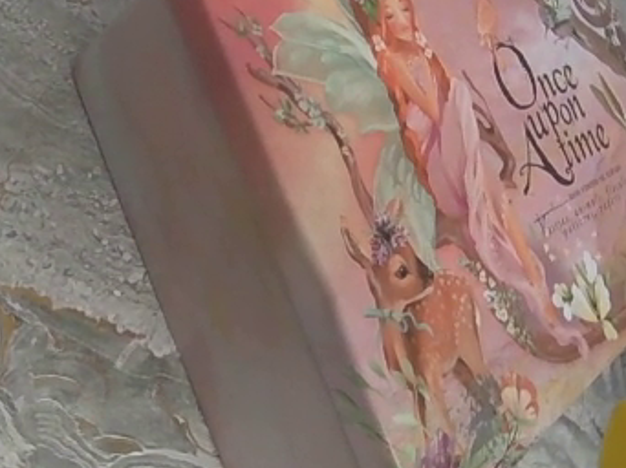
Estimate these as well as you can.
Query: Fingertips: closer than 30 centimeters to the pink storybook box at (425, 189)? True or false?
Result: True.
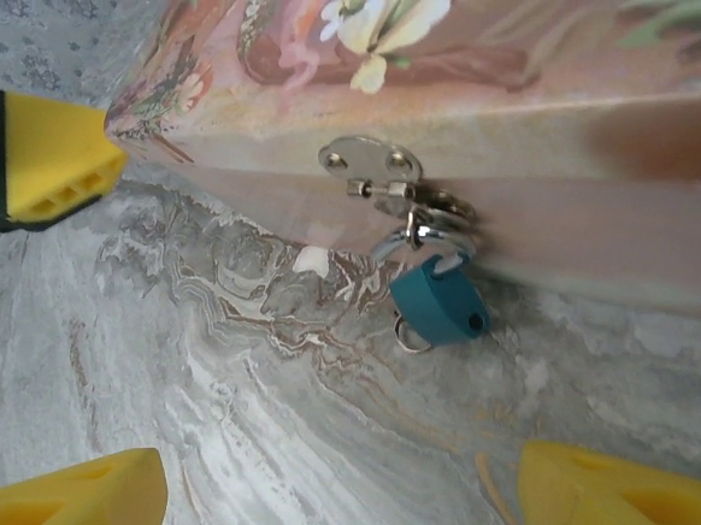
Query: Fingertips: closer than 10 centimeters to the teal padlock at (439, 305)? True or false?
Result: True.
